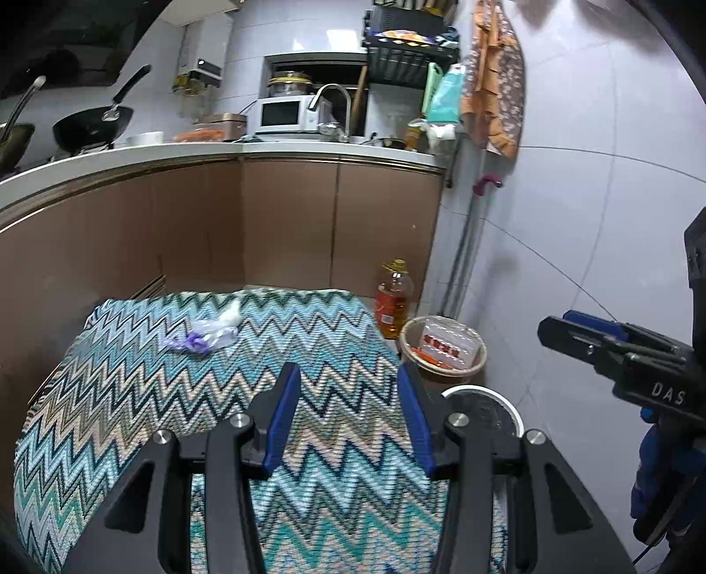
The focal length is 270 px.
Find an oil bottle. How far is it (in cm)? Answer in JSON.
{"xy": [396, 289], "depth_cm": 112.5}
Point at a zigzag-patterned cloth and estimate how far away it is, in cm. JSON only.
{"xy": [349, 501], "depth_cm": 21.0}
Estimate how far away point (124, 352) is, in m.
0.33
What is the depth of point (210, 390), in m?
0.31
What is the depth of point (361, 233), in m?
1.18
